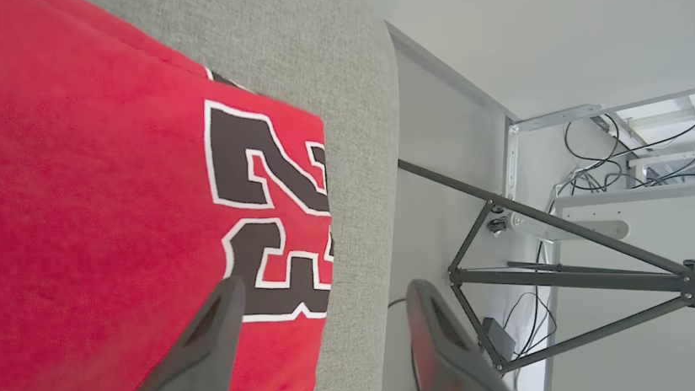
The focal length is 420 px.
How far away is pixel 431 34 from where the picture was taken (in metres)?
0.79

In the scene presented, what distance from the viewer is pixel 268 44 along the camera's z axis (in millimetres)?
236

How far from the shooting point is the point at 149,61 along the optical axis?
164mm

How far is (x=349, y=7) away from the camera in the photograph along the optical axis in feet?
0.99

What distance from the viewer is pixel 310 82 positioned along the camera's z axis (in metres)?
0.26

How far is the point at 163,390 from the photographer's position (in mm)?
68

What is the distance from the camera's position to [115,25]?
0.16 m
